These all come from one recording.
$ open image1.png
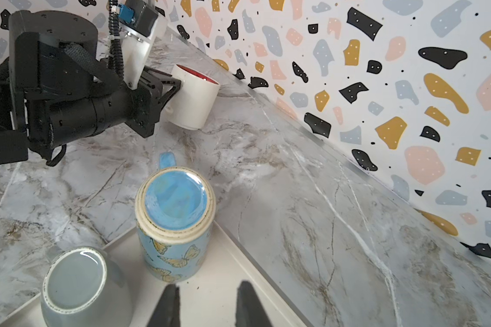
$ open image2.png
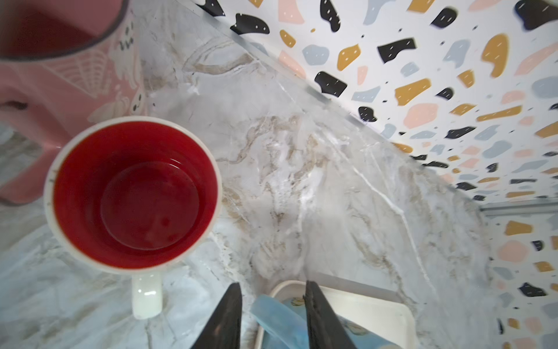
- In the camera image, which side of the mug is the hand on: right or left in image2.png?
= right
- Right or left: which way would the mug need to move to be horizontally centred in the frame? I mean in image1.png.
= right
